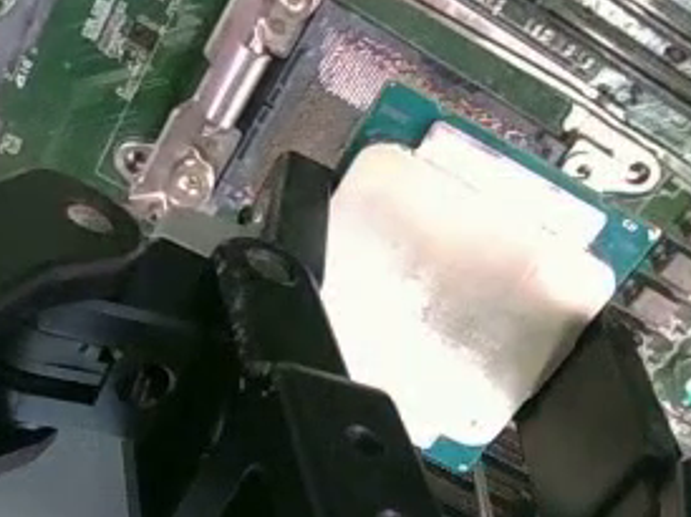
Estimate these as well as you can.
[request] depth check: the spot at pixel (x=208, y=346) beyond the spot at pixel (x=134, y=89)?
A. Yes B. No
[reply] B
[request] Relative to the camera, is the spot at pixel (x=132, y=377) nearer than the spot at pixel (x=291, y=34)?
A. No B. Yes
[reply] B
[request] How far into the scene is the spot at pixel (x=303, y=142), counting from the camera?
A. 41.7 cm B. 21.7 cm
[reply] B
[request] Depth estimate for the spot at pixel (x=225, y=377), please.
A. 7.0 cm B. 10.0 cm
[reply] B
